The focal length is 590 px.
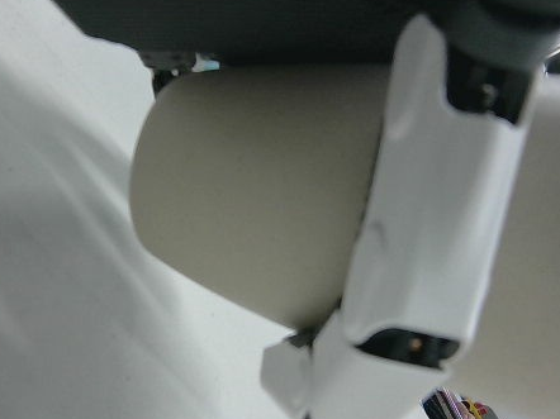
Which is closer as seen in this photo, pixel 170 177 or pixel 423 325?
pixel 423 325

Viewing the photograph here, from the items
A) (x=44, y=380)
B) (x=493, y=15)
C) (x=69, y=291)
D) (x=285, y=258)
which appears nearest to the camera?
(x=493, y=15)

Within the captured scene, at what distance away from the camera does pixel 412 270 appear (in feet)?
0.25

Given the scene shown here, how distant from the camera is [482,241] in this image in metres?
0.08

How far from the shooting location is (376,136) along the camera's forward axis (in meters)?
0.10

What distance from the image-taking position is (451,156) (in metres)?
0.07

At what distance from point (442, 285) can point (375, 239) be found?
0.035 feet

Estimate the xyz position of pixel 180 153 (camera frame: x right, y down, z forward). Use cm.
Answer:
(-2.1, -1.2, 12.4)

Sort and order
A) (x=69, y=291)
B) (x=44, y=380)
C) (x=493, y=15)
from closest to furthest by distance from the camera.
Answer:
(x=493, y=15) → (x=44, y=380) → (x=69, y=291)

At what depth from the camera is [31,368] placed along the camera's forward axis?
0.458ft

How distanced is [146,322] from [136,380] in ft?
0.09

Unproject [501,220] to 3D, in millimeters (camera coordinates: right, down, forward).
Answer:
(29, 1, 79)

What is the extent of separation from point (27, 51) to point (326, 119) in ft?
0.55

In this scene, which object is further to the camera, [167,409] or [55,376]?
[167,409]

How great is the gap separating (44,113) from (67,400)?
11.3cm

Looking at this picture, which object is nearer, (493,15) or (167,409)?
(493,15)

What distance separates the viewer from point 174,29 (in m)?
0.10

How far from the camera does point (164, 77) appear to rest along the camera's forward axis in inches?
6.64

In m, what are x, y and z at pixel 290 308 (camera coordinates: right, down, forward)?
(0.002, 0.020, 0.117)

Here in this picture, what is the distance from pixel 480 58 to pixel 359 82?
4.0 cm

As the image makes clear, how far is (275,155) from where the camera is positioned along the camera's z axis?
11.2 cm

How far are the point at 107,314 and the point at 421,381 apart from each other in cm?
12.5

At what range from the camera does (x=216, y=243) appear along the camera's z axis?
0.397 feet
